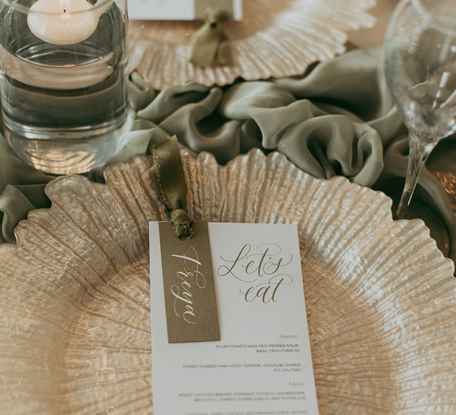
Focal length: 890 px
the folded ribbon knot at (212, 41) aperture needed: 31 mm.
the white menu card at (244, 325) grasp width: 104 mm.
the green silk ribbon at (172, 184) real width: 21 mm.
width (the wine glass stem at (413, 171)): 10 mm.
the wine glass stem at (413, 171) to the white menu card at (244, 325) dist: 179 mm.
